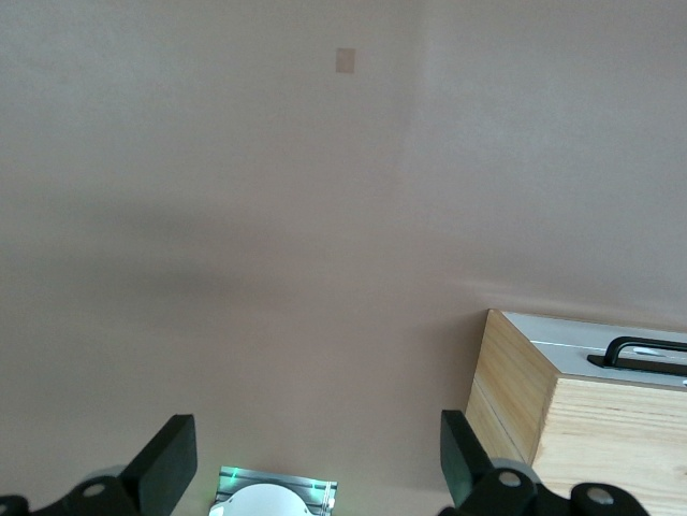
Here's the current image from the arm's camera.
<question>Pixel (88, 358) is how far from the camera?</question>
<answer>Estimated at 631 millimetres.</answer>
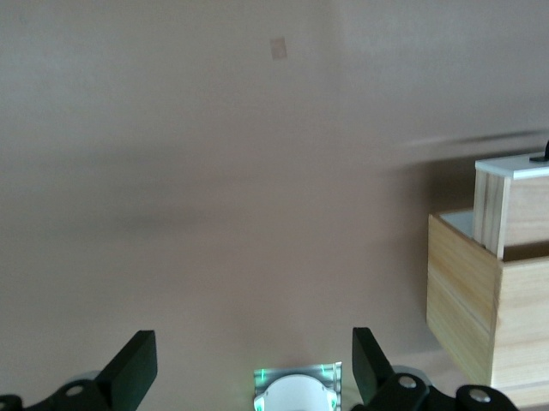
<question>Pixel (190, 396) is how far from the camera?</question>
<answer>Estimated at 748 millimetres.</answer>
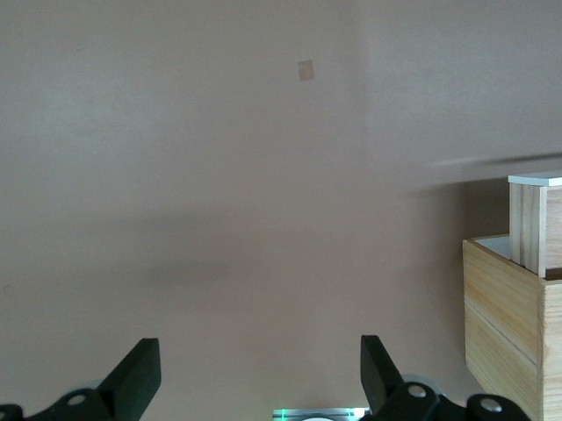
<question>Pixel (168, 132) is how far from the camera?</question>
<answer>Estimated at 577 millimetres.</answer>
